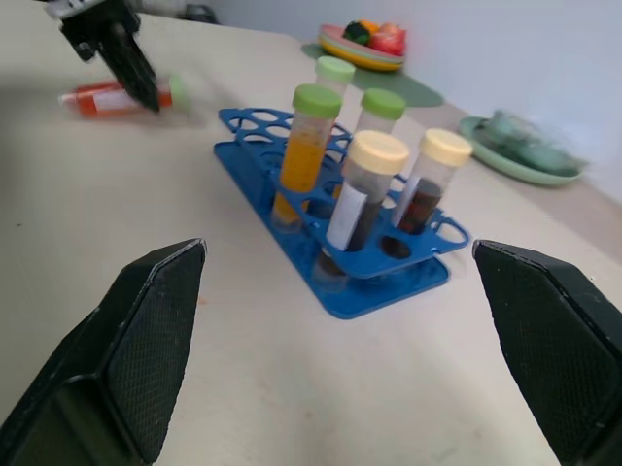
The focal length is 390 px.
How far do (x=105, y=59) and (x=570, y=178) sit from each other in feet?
2.064

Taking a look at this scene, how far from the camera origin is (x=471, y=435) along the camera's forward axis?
21.8 centimetres

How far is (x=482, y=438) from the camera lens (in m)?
0.218

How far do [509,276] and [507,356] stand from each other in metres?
0.018

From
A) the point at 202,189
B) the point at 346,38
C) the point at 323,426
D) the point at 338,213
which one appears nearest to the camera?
the point at 323,426

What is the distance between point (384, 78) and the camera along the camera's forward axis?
813 mm

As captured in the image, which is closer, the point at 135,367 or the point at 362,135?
the point at 135,367

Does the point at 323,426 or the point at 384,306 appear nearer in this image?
the point at 323,426

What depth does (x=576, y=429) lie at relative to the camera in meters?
0.064

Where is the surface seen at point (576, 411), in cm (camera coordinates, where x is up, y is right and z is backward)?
(-3.0, 4.6, -6.4)

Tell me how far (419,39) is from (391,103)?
0.608 meters

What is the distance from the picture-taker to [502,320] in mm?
88

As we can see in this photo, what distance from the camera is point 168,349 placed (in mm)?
75

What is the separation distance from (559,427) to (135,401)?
7.4 centimetres

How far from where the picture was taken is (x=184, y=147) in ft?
1.292

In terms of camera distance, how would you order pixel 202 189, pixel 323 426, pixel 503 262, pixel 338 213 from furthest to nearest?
pixel 202 189 > pixel 338 213 > pixel 323 426 > pixel 503 262

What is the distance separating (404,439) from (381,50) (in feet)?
2.672

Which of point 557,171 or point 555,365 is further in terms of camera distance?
point 557,171

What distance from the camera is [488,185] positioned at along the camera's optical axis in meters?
0.519

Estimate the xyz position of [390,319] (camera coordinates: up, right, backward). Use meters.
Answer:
(-0.063, 0.061, -0.278)

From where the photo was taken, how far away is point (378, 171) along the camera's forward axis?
0.230 metres

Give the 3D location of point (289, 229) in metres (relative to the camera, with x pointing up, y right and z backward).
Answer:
(0.003, -0.014, -0.316)

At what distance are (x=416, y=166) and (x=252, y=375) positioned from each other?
0.185 metres
